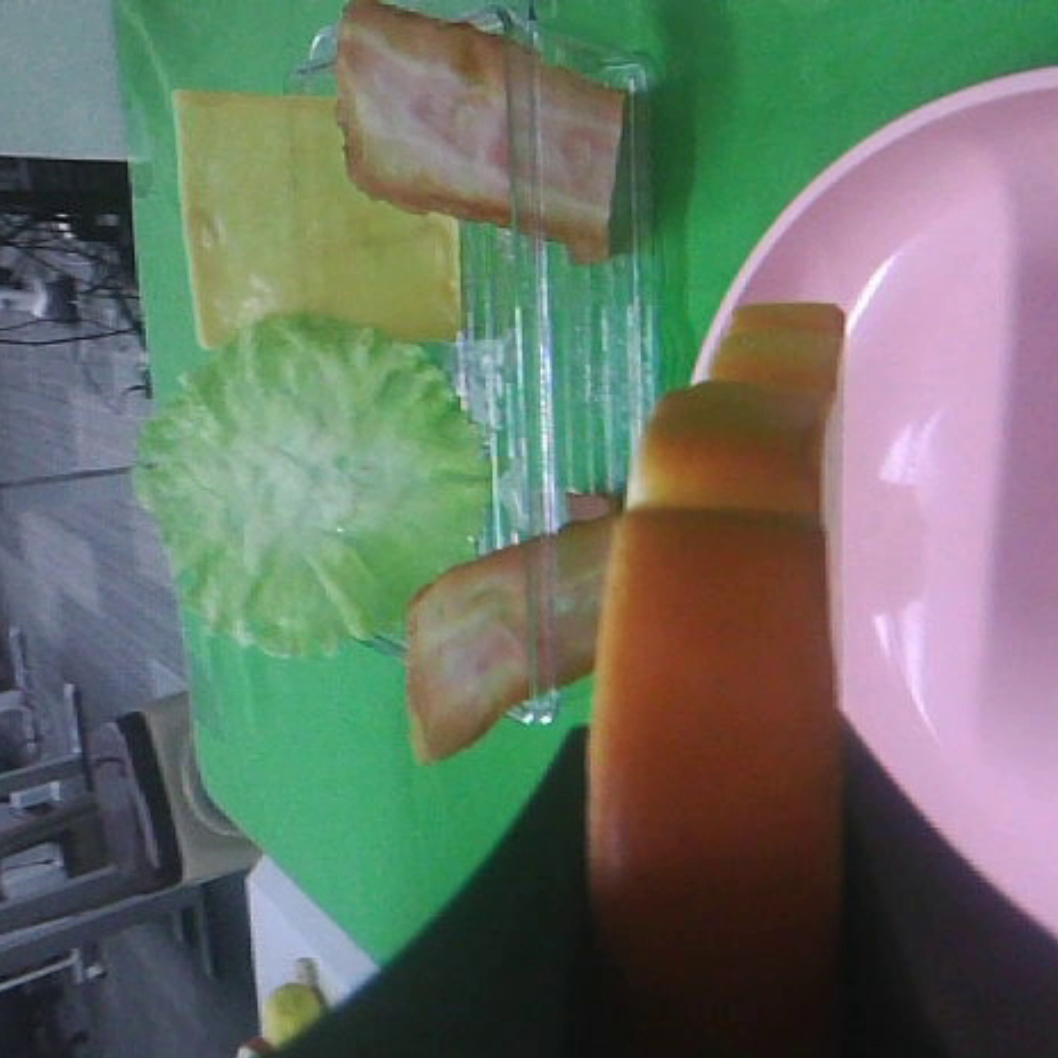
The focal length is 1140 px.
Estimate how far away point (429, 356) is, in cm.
41.6
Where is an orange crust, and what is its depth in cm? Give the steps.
Location: (717, 730)
Endpoints: (594, 699), (835, 700)
Size in pixels = sqrt((835 - 594)^2 + (700 - 699)^2) = 241 px
Real size ≈ 1.8 cm
Depth = focal length * real size / size in pixels = 1140 * 1.8 / 241 = 8.5 cm
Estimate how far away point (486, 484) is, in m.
0.408
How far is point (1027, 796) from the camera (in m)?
0.254
